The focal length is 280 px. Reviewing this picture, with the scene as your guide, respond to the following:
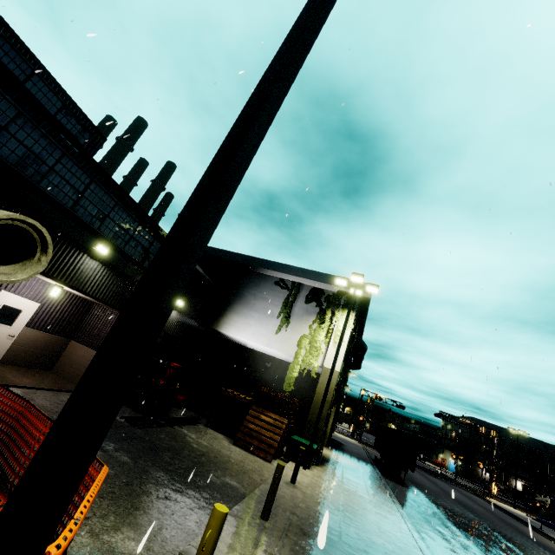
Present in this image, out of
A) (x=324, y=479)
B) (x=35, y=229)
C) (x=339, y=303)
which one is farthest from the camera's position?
(x=339, y=303)

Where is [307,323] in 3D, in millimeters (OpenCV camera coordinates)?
(1976, 3007, 18328)

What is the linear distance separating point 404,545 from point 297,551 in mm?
5119

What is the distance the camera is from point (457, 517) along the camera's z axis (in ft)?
58.0

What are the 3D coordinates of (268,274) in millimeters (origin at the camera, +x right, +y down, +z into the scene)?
(-673, -224, 20500)

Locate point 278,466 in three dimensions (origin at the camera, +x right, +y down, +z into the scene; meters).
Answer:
(0.03, 4.73, 6.93)

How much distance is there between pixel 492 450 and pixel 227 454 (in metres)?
46.9

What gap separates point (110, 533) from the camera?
4426mm

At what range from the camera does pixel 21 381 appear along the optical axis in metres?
9.51

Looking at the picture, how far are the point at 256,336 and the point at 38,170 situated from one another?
45.2ft

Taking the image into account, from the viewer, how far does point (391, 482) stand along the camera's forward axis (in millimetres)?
20719

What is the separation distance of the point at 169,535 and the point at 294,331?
44.9ft

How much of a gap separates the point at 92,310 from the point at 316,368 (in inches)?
529

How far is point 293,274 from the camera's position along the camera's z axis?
19.0m

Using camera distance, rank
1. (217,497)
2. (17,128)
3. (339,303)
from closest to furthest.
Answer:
(217,497), (17,128), (339,303)

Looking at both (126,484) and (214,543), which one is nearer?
(214,543)

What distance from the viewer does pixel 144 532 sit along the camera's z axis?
15.7ft

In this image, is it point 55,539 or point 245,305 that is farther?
point 245,305

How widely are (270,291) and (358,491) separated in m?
12.1

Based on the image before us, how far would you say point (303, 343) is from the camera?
57.9 feet

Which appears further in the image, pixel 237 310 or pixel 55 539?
pixel 237 310

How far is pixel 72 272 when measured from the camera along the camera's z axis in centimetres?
1030

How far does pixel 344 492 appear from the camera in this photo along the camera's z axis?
1179 centimetres
